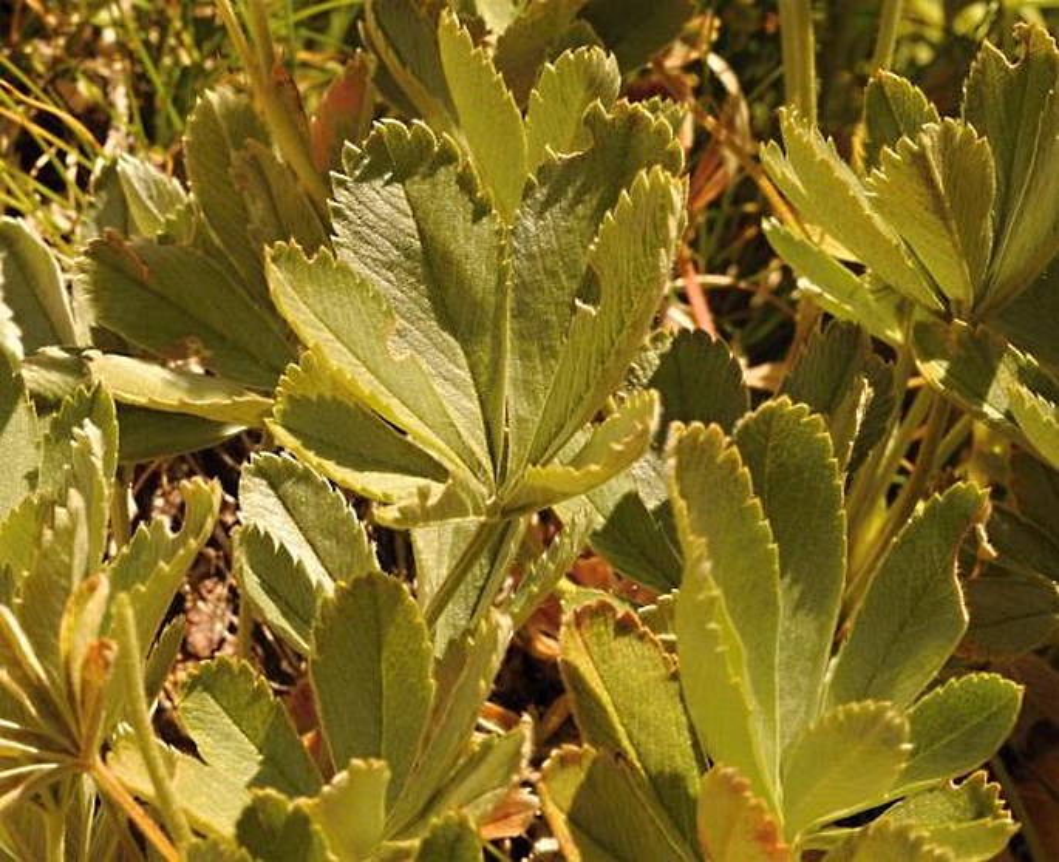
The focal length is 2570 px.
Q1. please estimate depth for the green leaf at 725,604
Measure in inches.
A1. 13.6 inches

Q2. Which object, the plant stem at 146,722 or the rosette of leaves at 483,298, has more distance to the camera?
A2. The rosette of leaves

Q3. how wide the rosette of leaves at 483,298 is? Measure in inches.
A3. 2.3 inches

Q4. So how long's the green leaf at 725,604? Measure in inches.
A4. 1.9 inches

